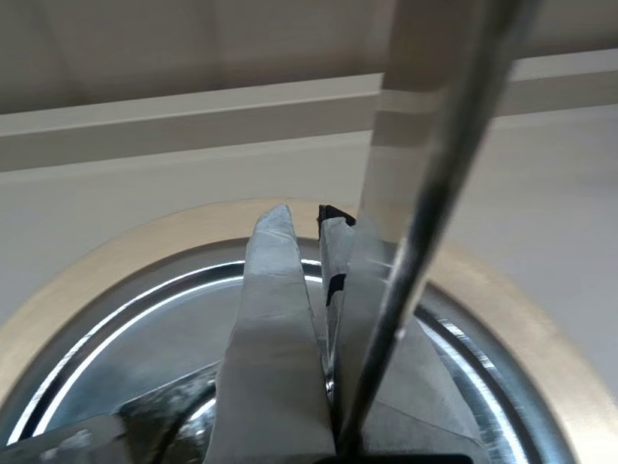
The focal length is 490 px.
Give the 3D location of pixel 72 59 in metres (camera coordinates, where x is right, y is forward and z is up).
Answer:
(-0.119, 0.237, 0.087)

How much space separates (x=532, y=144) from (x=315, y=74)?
127 mm

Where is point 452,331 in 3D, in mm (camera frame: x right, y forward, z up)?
(63, 219, -44)

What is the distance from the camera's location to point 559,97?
0.283 metres

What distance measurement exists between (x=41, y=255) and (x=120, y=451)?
4.17 inches

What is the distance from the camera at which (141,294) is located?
21.7 centimetres

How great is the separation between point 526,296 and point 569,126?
116 mm

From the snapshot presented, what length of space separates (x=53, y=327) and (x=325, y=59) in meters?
0.191

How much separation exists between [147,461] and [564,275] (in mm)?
209

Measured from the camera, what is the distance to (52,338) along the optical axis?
0.203 meters

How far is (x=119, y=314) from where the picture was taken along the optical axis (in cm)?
21.2

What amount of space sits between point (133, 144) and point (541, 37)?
0.233 meters

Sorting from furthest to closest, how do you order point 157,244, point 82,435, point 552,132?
point 552,132
point 157,244
point 82,435

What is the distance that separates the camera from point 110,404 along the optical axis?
19.6cm

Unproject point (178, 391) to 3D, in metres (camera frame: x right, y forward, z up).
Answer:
(-0.055, 0.199, -0.067)

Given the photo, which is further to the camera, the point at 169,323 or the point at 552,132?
the point at 552,132

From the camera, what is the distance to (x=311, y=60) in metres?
0.264

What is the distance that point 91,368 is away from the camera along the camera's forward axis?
0.202 m

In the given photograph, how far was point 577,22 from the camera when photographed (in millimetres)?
277

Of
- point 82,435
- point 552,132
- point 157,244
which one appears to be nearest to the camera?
point 82,435

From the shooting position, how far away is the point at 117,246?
0.226 metres

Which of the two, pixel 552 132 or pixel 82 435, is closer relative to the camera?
pixel 82 435

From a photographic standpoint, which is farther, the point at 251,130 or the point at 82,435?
the point at 251,130
